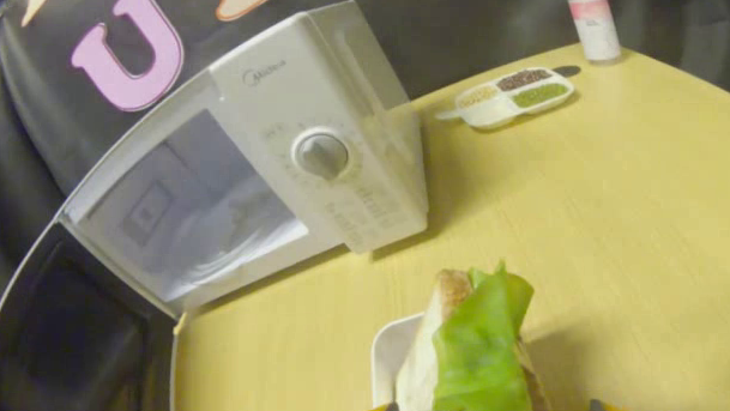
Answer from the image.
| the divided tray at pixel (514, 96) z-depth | 0.487 m |
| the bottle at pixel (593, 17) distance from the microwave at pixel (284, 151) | 0.482 m |
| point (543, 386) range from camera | 0.192 m |
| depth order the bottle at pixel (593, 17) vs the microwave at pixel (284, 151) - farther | The bottle |
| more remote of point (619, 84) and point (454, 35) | Point (454, 35) |
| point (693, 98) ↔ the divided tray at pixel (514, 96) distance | 0.242 m |
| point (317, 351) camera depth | 0.325 m |
